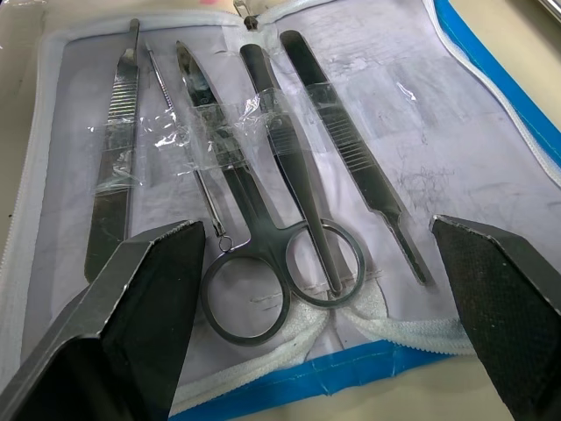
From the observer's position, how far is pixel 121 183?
122 millimetres

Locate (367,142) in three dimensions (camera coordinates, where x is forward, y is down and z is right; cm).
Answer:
(12.6, -2.4, 3.2)

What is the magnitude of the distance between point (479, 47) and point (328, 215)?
0.350ft

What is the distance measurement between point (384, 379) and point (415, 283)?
0.089 ft

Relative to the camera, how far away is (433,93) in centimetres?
13.6

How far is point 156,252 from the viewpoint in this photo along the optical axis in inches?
2.82

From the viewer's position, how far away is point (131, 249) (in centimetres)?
7.1

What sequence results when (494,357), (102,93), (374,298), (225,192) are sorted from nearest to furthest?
1. (494,357)
2. (374,298)
3. (225,192)
4. (102,93)

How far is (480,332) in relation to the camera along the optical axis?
81mm

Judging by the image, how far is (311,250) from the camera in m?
0.106

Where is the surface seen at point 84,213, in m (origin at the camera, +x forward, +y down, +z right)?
(0.117, 0.002, -0.066)

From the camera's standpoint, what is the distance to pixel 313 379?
8.8 centimetres

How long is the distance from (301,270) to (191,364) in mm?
39

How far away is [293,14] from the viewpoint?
174mm

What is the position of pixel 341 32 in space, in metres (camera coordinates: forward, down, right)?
(0.162, -0.082, 0.029)

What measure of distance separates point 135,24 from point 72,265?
0.123 m

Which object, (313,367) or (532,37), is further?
(532,37)

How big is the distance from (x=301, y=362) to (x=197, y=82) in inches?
4.58

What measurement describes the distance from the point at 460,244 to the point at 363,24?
12.1cm

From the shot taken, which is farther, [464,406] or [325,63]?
[325,63]

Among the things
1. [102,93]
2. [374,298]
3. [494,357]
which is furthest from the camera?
[102,93]

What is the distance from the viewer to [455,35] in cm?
15.2

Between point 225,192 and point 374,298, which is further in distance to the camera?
point 225,192
